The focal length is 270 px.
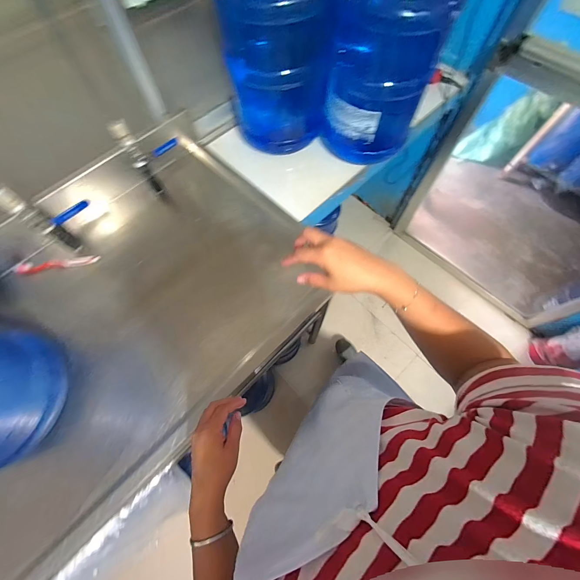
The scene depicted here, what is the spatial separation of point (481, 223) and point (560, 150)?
1.658 feet

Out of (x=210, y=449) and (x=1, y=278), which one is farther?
(x=1, y=278)

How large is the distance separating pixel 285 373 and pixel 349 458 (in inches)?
50.20

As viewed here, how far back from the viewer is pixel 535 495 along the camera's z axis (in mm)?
162

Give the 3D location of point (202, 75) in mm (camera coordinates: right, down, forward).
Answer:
(-261, -642, 804)

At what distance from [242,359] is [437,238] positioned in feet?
5.673

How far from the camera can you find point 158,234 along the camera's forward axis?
2.541 ft

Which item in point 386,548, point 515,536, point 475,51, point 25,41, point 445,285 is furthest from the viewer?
point 445,285

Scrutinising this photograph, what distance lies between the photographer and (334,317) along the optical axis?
1.531 m

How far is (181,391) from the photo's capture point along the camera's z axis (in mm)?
558

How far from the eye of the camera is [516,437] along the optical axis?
0.192 m

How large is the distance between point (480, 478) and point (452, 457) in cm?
2.3

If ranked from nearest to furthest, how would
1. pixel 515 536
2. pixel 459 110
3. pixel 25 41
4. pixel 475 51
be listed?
pixel 515 536 → pixel 25 41 → pixel 475 51 → pixel 459 110

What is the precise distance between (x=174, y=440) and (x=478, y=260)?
1.864m

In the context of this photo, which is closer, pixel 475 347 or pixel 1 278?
pixel 475 347

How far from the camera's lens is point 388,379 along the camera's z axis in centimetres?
83.9

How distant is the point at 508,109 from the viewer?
66.50 inches

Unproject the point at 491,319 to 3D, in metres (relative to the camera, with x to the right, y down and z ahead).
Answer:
(1.120, 0.163, 1.497)

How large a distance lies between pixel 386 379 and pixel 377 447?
0.654 meters

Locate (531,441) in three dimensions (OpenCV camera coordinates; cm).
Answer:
(16.5, 10.3, 18.3)

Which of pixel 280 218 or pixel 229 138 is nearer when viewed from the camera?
pixel 280 218

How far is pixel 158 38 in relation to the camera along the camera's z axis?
2.310 feet

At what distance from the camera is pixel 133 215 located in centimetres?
73.4
